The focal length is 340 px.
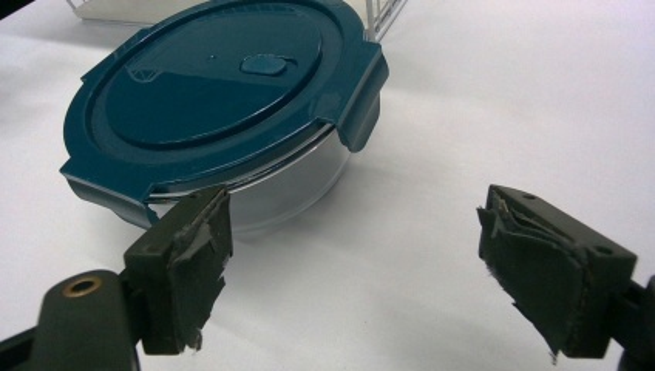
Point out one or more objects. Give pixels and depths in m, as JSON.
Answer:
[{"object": "dark blue clip-on lid", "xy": [221, 108], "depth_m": 0.141}]

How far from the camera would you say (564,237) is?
68mm

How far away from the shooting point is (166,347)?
67 millimetres

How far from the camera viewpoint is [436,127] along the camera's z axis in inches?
8.11

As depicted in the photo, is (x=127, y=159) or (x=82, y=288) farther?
(x=127, y=159)

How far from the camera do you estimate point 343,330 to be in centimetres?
14.7

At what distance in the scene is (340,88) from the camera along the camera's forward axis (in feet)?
0.446

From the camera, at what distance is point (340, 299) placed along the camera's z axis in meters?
0.156

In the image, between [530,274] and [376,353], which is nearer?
[530,274]

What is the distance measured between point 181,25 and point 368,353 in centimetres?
20.1

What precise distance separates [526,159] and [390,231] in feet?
0.276

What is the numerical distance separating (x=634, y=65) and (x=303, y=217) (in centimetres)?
22.0

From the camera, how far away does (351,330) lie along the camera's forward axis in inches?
5.78

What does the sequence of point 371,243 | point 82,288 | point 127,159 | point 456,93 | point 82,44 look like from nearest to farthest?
point 82,288, point 127,159, point 371,243, point 456,93, point 82,44

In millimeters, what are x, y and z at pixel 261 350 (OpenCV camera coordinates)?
(-29, 74, 150)

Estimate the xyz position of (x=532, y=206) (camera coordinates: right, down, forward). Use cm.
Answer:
(4.9, 0.5, 8.0)

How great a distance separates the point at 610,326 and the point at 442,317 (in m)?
0.084

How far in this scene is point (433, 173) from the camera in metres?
0.187
